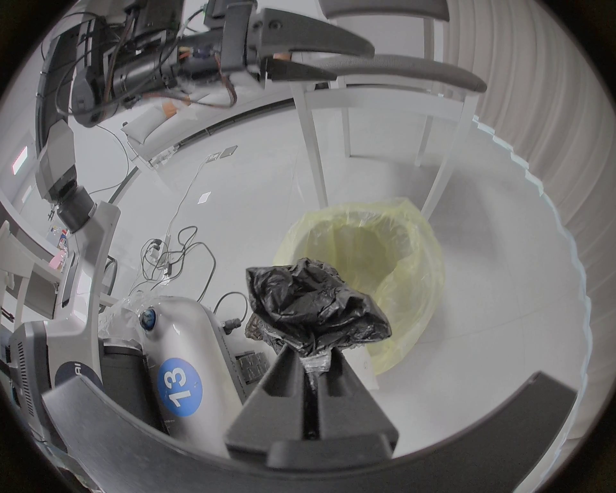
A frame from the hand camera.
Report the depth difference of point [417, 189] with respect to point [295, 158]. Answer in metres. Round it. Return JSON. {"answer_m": -0.27}
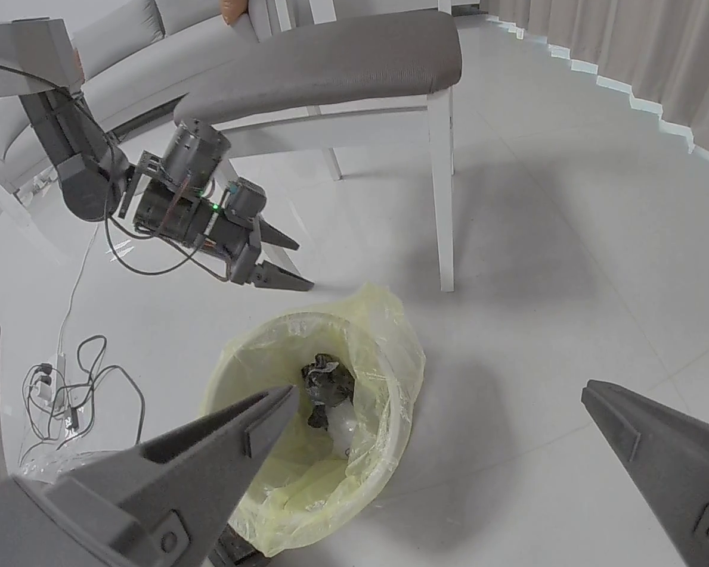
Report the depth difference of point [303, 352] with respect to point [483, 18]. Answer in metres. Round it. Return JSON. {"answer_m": -1.23}
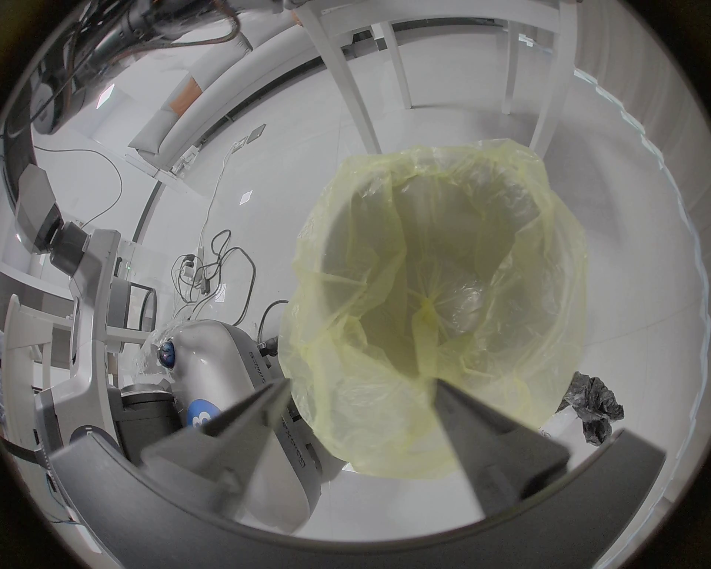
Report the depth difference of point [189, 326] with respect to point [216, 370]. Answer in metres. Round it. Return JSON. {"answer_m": 0.05}
